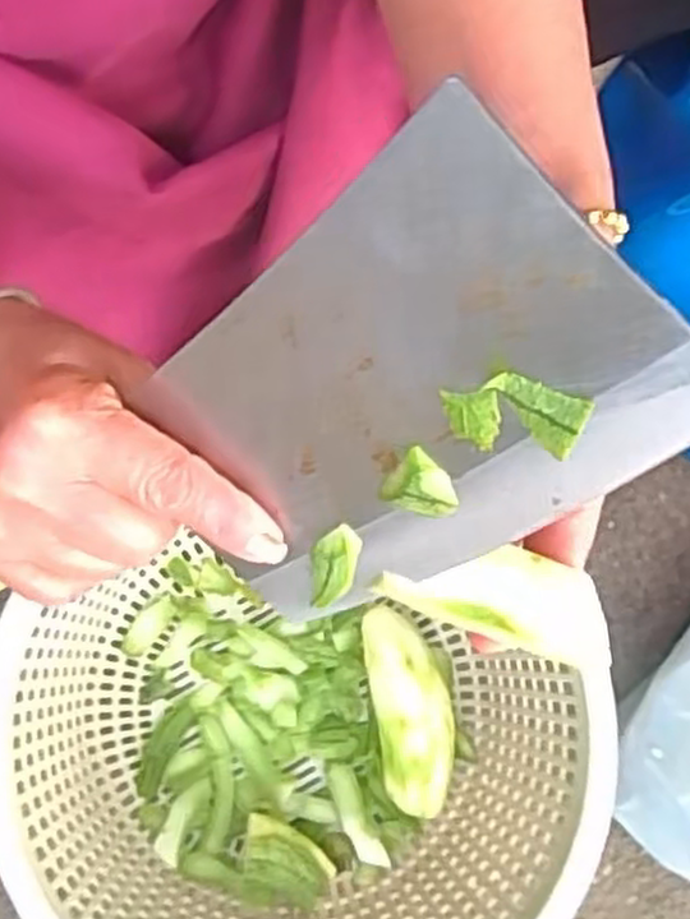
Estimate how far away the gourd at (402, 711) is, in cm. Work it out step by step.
Edges: (390, 606), (425, 820)
Real span ≈ 13.2 cm
Apparent span = √((425 - 390)² + (820 - 606)²) = 217 px
Focal length ≈ 930 px
Depth = focal length × real span / apparent span = 930 × 13.2 / 217 = 56.6 cm
